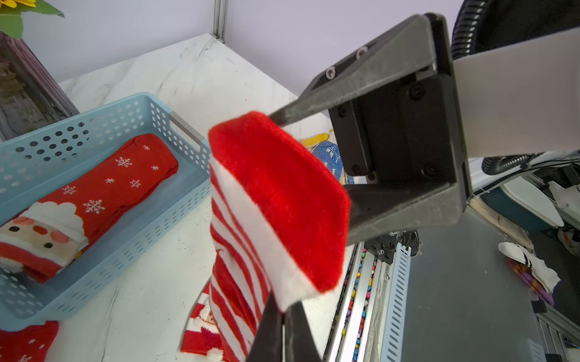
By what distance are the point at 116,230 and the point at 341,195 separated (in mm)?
395

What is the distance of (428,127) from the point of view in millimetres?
107

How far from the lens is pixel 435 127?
0.345 feet

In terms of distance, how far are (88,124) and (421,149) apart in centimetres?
46.1

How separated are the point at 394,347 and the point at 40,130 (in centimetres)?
66.5

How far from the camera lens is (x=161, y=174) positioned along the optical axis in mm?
381

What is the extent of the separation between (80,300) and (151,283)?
0.08 m

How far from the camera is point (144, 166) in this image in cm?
37.2

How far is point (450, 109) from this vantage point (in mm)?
103

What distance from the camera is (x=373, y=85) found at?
0.09 metres

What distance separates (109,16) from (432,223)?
697 mm

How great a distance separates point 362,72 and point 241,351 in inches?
6.35

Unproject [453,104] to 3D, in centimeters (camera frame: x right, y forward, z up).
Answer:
(8.2, 10.6, 3.6)

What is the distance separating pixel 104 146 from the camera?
37.6 centimetres

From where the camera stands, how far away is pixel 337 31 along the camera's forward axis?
1.996 feet

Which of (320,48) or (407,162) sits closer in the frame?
(407,162)

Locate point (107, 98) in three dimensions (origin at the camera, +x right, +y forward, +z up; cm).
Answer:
(-39.9, 44.5, 16.9)

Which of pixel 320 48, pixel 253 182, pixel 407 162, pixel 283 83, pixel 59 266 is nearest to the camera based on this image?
pixel 253 182

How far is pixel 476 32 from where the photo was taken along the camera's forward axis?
13.4cm

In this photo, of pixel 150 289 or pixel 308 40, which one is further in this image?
pixel 308 40

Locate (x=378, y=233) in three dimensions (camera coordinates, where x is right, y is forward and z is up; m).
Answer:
(0.042, 0.101, -0.024)

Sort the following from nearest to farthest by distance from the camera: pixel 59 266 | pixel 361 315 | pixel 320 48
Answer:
1. pixel 59 266
2. pixel 361 315
3. pixel 320 48
